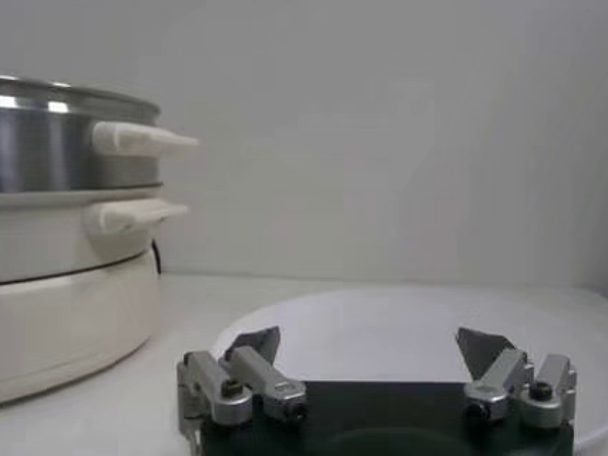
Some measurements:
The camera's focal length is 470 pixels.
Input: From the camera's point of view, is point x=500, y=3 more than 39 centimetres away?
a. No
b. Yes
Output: b
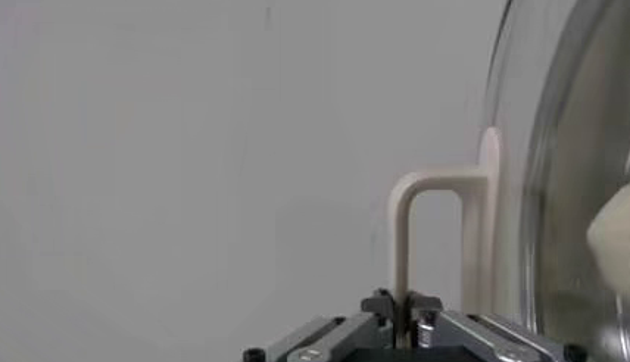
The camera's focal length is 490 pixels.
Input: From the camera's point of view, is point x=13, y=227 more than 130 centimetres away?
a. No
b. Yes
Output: a
